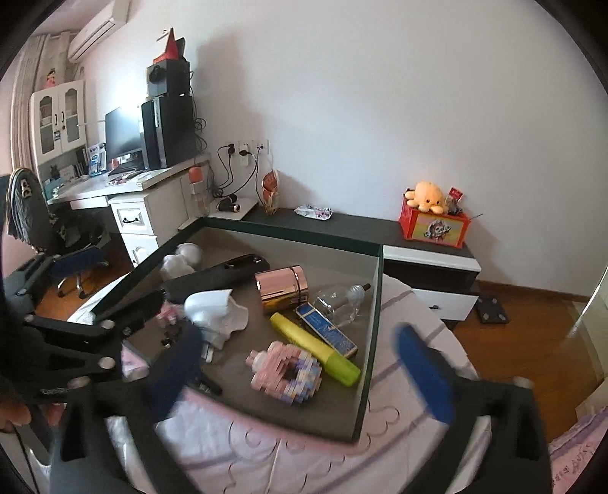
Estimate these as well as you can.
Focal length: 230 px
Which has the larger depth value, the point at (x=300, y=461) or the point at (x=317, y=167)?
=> the point at (x=317, y=167)
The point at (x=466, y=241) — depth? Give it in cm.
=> 115.6 cm
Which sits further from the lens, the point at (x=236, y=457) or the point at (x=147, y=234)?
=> the point at (x=147, y=234)
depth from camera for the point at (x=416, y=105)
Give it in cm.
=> 83.9 cm
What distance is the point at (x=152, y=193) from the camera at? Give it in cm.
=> 84.3 cm
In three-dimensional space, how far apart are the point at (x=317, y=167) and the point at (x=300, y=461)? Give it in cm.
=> 119.3 cm
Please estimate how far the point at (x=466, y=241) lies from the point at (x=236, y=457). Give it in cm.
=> 149.5 cm
